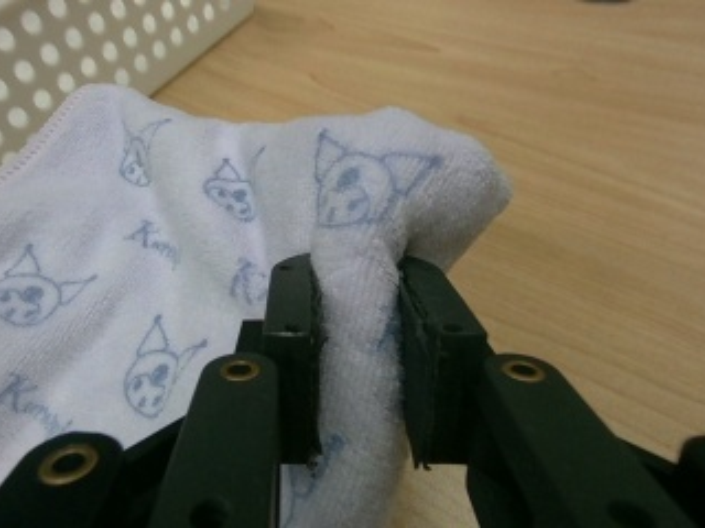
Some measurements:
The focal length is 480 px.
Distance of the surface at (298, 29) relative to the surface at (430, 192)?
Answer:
26.0 centimeters
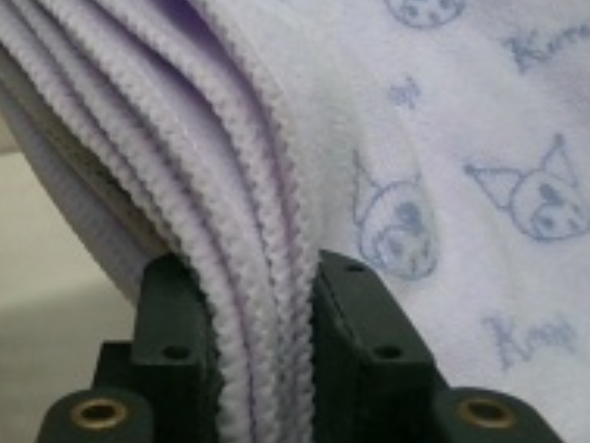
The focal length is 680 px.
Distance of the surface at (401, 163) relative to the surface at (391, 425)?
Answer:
7.2 centimeters
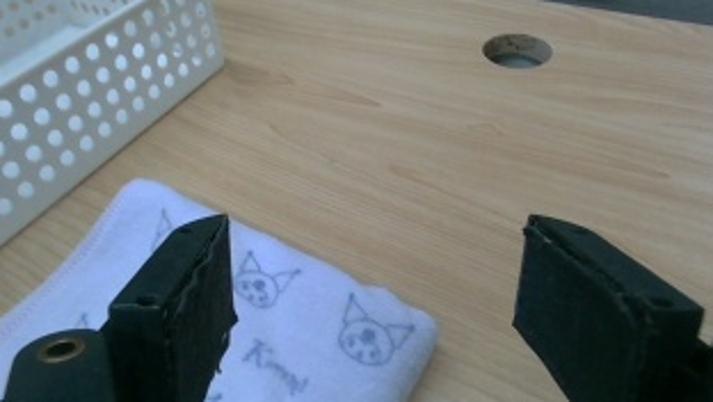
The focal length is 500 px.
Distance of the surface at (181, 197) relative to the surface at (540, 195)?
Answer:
19.0 centimeters
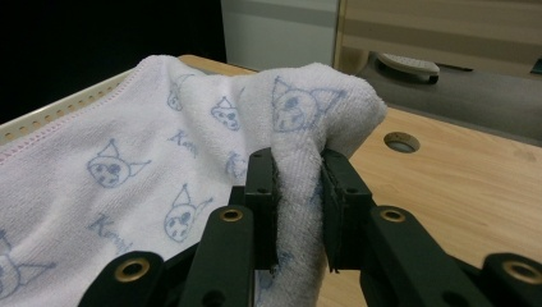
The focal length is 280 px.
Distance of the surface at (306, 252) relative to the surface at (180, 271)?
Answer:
3.7 centimeters
